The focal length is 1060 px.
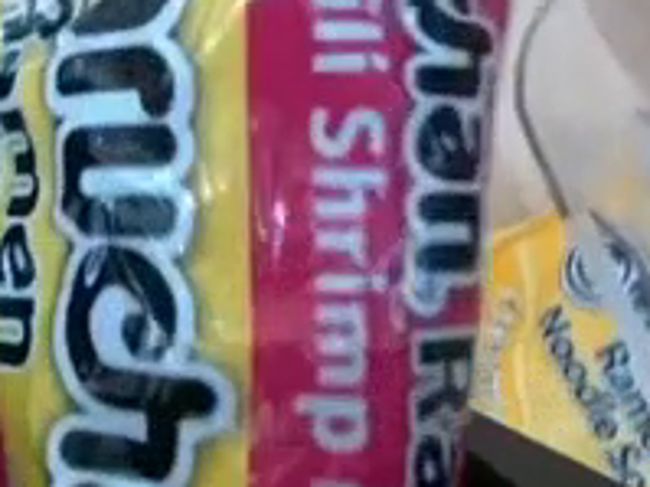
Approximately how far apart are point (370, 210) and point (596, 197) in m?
0.297

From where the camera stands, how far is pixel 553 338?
0.320 m

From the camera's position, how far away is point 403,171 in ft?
0.239

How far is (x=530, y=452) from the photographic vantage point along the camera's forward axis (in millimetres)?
95

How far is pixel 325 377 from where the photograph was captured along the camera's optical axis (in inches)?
2.87

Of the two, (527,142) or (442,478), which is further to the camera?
(527,142)

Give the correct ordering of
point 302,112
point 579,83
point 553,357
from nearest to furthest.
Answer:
point 302,112 → point 553,357 → point 579,83

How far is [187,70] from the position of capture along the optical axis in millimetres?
75

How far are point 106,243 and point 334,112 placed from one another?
0.020 m

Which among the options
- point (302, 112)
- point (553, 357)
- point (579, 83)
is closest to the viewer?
point (302, 112)

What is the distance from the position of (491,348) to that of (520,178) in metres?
0.068

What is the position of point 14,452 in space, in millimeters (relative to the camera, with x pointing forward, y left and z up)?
(85, 26, -18)

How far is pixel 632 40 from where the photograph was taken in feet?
1.181

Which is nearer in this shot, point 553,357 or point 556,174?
point 553,357

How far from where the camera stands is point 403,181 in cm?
7.3

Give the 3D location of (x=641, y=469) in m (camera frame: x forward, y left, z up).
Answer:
(0.310, -0.084, -0.062)

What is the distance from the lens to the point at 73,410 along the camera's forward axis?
80mm

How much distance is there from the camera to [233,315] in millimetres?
74

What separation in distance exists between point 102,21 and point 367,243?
0.088 ft

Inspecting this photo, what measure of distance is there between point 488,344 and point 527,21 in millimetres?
114

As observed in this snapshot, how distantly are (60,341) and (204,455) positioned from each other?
15 mm

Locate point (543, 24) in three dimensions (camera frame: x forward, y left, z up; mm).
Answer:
(371, -69, 72)
